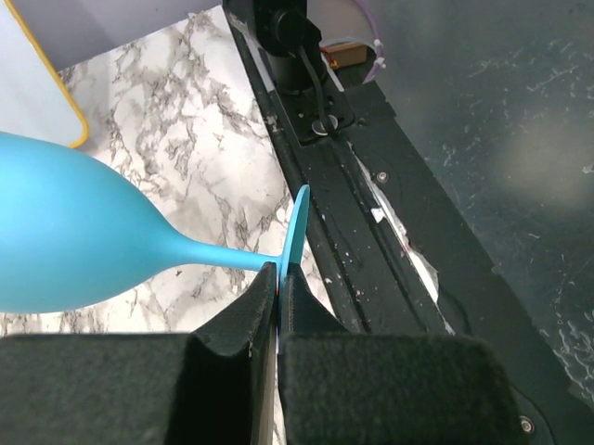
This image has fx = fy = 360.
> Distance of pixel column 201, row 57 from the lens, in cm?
About 54.7 centimeters from the camera.
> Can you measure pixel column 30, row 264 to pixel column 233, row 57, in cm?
Best guess: 46.8 centimeters.
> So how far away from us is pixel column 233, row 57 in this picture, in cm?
Roughly 53.2 centimeters.
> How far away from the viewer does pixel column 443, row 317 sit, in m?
Around 0.308 meters.
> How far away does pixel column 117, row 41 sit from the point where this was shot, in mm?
Pixel column 117, row 41 sits about 641 millimeters away.
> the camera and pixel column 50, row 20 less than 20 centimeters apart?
no
